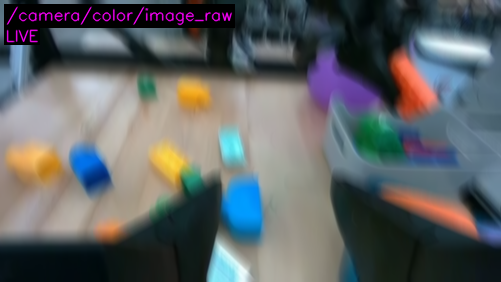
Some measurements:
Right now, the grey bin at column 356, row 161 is 8.7 in from the gripper tips.
